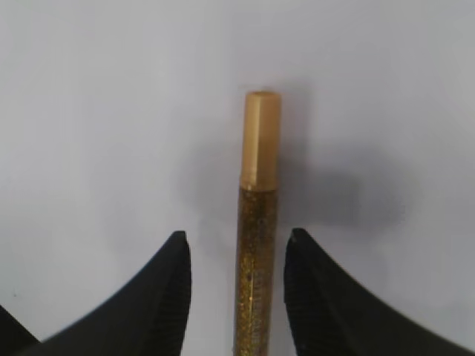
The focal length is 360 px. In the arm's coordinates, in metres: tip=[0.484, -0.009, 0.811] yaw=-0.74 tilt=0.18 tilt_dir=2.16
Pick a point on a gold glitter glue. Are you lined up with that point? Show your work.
Gold glitter glue: at (256, 268)
Where the gripper would land: (239, 227)
Error right in the image ≈ 0.006 m
Error up in the image ≈ -0.016 m
Image right, in the arm's axes = (cos(yaw), sin(yaw)) = (cos(-0.74), sin(-0.74)) = (0.738, -0.674)
Image up, in the arm's axes = (-sin(yaw), cos(yaw)) = (0.674, 0.738)
Move = error right × image right + error up × image up = 0.006 × (0.738, -0.674) + (-0.016) × (0.674, 0.738) = (-0.006, -0.016) m
New position = tip + move = (0.484, -0.009) + (-0.006, -0.016) = (0.478, -0.025) m
Length of the move = √((-0.006)² + (-0.016)²) = 0.017 m
Lined up (within 0.02 m)? 0.017 < 0.02, so yes
